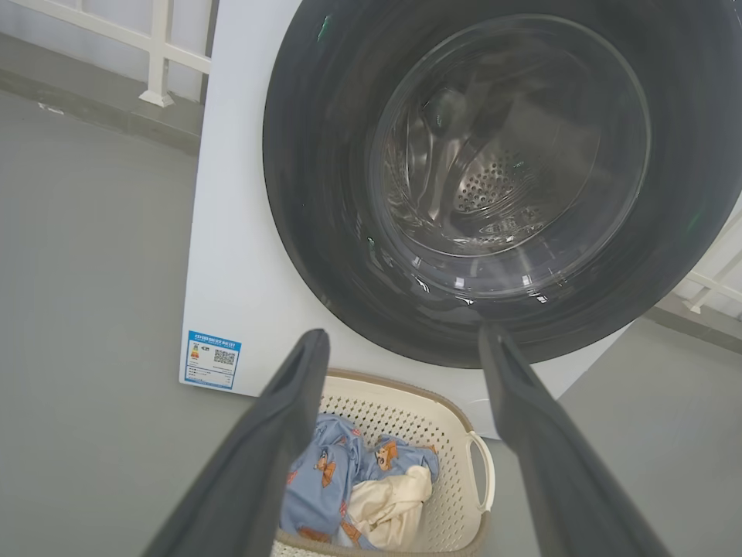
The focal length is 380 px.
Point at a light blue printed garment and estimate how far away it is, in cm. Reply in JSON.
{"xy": [334, 465], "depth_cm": 48.2}
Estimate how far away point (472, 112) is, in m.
0.407
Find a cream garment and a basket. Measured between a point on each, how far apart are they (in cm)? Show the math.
Cream garment: pixel (386, 500), depth ≈ 48.5 cm
Basket: pixel (389, 407), depth ≈ 57.5 cm
Difference in the image plane ≈ 8.8 cm
Depth difference = 57.5 − 48.5 = 9.0 cm
Total distance = √(difference in the image plane² + depth difference²) = √(8.8² + 9.0²) = 12.6 cm
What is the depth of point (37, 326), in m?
0.539
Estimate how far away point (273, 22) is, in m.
0.307
